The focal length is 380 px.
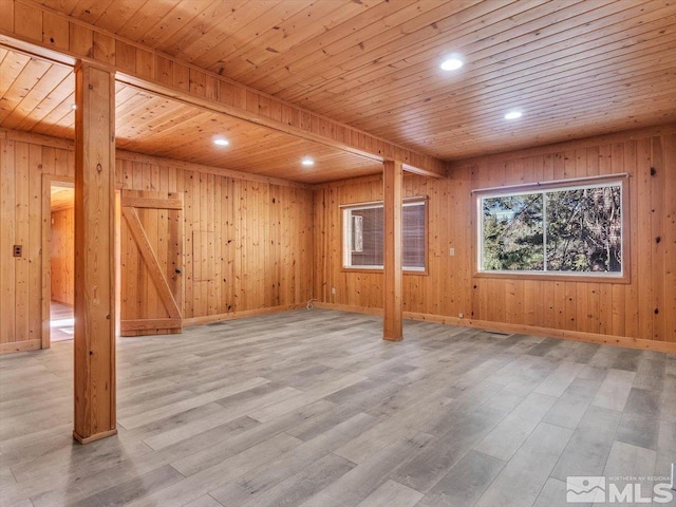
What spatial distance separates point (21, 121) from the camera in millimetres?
4391

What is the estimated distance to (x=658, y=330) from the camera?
4.66m

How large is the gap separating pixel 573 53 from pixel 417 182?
4.01 meters

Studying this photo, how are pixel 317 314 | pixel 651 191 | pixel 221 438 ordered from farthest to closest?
pixel 317 314
pixel 651 191
pixel 221 438

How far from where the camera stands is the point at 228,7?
238cm

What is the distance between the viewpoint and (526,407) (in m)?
2.96

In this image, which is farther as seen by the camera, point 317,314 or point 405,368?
point 317,314

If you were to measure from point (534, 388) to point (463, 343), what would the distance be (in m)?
1.62

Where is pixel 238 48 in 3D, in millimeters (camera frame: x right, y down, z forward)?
(-756, -1555, 2850)

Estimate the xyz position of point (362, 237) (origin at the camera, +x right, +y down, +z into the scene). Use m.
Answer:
(0.52, -0.34, 7.92)

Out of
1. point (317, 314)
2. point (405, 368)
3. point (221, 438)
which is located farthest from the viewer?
point (317, 314)

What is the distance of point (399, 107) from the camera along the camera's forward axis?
4016 mm

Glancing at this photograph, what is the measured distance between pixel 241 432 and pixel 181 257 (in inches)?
159

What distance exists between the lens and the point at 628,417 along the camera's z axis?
277cm

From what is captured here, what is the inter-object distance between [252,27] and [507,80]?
2247 mm

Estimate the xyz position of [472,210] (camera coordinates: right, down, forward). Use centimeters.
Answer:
(222, -70, 620)

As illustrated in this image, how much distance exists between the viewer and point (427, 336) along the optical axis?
17.8 ft

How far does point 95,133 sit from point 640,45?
3.94m

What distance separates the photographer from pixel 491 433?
253 cm

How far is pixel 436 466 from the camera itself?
2.14 meters

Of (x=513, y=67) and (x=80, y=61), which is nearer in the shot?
(x=80, y=61)

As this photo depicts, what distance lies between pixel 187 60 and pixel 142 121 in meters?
1.71
